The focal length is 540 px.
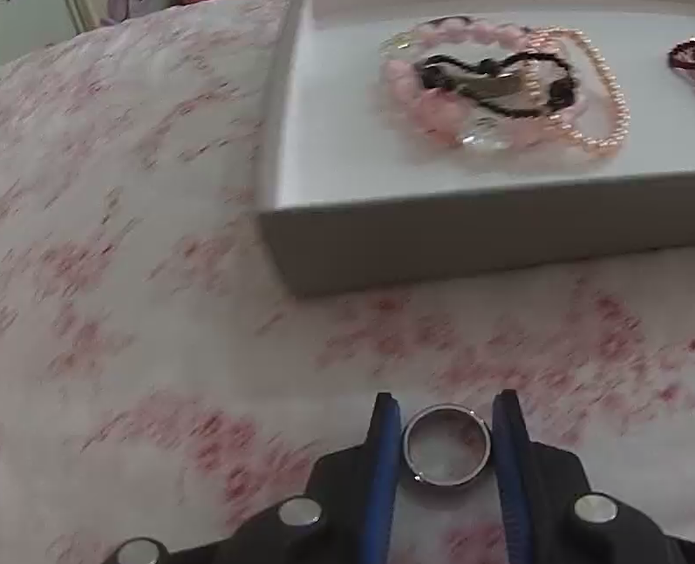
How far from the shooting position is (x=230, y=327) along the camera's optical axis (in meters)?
0.15

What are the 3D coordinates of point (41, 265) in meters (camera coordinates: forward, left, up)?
(0.189, 0.123, 0.006)

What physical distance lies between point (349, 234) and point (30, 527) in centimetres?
12.6

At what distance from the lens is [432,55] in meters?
0.21

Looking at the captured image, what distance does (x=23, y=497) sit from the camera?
0.425 ft

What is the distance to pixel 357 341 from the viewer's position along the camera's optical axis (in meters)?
0.15

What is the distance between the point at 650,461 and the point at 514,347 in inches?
1.86

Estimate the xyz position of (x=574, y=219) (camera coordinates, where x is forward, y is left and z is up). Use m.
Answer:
(0.132, -0.060, 0.017)

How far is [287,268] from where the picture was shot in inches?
5.74

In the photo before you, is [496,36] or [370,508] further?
[496,36]

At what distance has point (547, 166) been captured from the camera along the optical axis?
0.575 feet

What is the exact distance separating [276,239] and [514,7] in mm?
214

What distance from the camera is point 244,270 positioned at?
6.65 inches

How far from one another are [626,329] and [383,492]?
0.09m

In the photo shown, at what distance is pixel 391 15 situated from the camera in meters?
0.27

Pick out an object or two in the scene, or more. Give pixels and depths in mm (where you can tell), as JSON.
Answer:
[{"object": "tray", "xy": [623, 226], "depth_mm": 135}, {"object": "ring", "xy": [448, 447]}]

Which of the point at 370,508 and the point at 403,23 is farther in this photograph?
the point at 403,23

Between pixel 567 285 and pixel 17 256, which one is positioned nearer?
pixel 567 285
